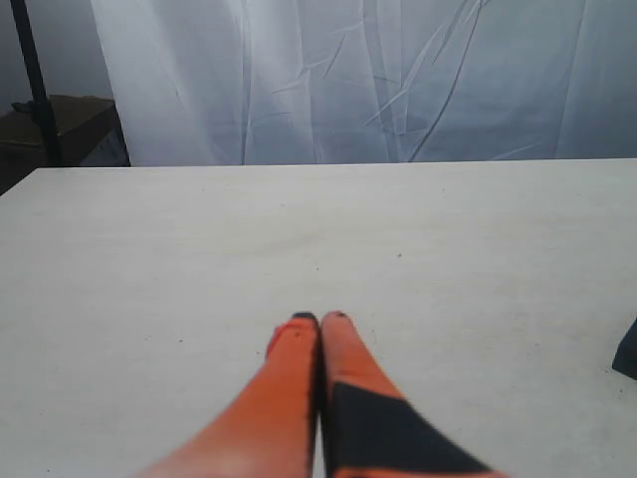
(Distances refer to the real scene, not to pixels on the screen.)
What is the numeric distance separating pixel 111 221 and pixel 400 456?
0.562 meters

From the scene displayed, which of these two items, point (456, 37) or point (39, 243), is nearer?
point (39, 243)

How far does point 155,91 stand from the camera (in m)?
0.765

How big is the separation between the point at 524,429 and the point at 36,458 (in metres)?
0.309

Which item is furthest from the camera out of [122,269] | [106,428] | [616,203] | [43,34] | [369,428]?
[43,34]

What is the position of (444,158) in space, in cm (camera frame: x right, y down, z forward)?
(21.9, -10.0, 84.2)

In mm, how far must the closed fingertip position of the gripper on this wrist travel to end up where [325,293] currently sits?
326

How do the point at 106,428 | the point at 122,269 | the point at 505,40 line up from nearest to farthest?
the point at 106,428 < the point at 122,269 < the point at 505,40

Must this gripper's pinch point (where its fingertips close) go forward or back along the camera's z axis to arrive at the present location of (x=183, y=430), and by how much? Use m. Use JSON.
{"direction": "forward", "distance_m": 0.203}

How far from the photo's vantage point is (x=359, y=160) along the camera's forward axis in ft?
2.781

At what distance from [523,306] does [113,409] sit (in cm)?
33.1

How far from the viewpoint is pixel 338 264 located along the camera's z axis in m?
0.483

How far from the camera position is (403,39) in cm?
74.9

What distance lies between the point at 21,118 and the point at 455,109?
73.5cm

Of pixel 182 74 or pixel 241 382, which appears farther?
pixel 182 74

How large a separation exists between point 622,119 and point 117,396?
2.681ft

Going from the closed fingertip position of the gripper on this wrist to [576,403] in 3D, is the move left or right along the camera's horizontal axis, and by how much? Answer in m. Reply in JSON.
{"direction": "right", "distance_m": 0.174}

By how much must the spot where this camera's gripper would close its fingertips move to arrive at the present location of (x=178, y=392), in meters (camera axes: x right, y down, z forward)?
(-0.100, 0.093, 0.230)

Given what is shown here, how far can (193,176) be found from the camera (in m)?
0.670

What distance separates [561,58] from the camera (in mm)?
747

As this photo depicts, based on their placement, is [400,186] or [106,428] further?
[400,186]

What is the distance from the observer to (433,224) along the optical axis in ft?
1.786

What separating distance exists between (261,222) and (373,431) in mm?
493

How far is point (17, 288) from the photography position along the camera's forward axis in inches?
18.14

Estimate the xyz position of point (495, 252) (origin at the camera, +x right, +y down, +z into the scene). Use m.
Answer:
(0.179, 0.035, 0.493)

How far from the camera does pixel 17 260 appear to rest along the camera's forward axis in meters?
0.502

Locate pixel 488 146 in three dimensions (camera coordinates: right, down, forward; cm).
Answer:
(28.8, -11.8, 82.7)
